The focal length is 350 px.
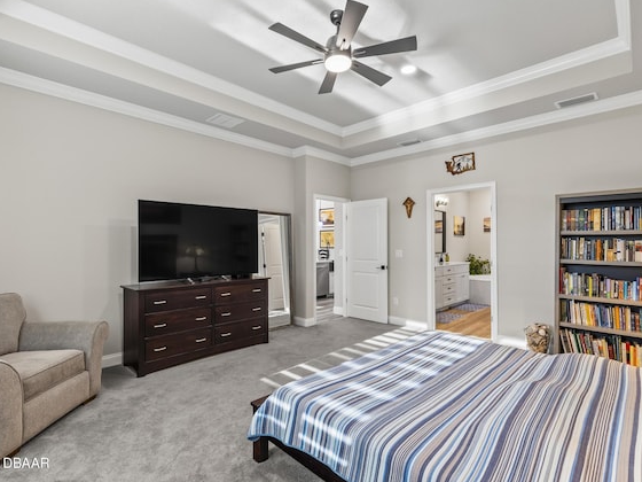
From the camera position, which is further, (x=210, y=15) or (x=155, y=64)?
(x=155, y=64)

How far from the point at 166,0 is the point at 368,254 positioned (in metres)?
4.29

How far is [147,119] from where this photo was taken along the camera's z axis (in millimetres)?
3955

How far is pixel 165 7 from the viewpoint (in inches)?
103

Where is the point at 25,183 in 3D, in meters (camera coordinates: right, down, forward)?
(-2.68, -0.53, 3.20)

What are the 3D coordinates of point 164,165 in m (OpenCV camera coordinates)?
(-1.84, -0.88, 4.12)

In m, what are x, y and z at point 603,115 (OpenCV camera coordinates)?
(2.99, -1.33, 3.68)

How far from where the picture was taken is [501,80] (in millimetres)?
3693

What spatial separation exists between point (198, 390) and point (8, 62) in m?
3.19

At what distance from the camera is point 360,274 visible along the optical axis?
5981 millimetres

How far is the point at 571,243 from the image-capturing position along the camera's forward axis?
3725mm

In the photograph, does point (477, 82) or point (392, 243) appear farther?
point (392, 243)

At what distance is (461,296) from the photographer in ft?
23.4

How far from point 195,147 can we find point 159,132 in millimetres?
448

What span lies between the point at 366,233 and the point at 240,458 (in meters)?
4.23

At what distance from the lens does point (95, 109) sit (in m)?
3.59

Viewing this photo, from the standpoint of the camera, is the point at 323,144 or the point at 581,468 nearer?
the point at 581,468

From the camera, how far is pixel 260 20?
2.78m

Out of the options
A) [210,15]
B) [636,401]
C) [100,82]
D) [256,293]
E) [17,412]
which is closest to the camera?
[636,401]

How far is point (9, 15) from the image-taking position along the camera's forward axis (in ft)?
8.62

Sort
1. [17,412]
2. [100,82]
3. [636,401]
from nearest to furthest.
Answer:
[636,401] < [17,412] < [100,82]

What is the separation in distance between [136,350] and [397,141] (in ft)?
13.4

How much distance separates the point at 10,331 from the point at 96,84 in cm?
226
